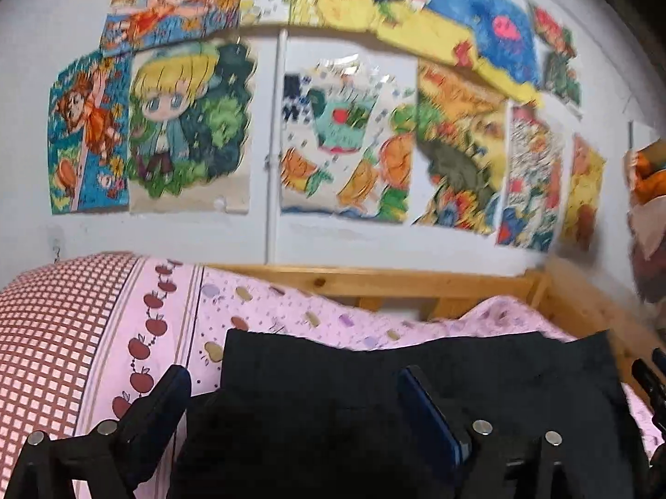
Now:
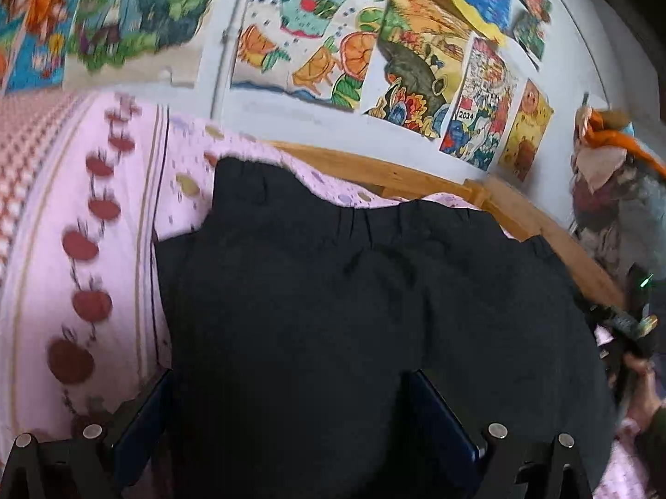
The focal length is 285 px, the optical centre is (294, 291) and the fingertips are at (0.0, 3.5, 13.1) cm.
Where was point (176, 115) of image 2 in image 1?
[209, 280]
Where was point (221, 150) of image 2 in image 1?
[247, 314]
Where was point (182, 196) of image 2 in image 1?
[208, 361]
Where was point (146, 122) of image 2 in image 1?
[181, 295]
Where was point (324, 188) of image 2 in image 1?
[350, 332]
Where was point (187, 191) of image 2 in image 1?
[213, 357]
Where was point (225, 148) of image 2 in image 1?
[251, 310]
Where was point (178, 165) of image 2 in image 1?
[206, 333]
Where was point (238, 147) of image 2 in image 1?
[264, 307]
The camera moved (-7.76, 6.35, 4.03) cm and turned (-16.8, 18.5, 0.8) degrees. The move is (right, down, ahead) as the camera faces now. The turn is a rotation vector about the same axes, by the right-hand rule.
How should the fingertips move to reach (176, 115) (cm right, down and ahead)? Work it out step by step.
Same point in image 1: (209, 280)
Lens distortion: too large to triangulate
Estimated depth: about 19.7 cm
Right of the camera: about -10.3 cm
Down from the camera: about -15.3 cm
Offset = (right, down, depth) - fingertips = (-10.3, -15.3, 19.7) - (0.0, 3.5, 13.1) = (-10.3, -18.8, 6.6) cm
Would closing now pinch that exact spot? no
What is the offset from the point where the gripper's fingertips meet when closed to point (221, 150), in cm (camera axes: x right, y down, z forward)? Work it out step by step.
Same point in image 1: (247, 314)
Lens distortion: too large to triangulate
Estimated depth: about 21.5 cm
Right of the camera: about -6.3 cm
Down from the camera: about -12.0 cm
Offset = (right, down, depth) - fingertips = (-6.3, -12.0, 21.5) - (0.0, 3.5, 13.1) = (-6.3, -15.5, 8.4) cm
Would closing now pinch that exact spot? no
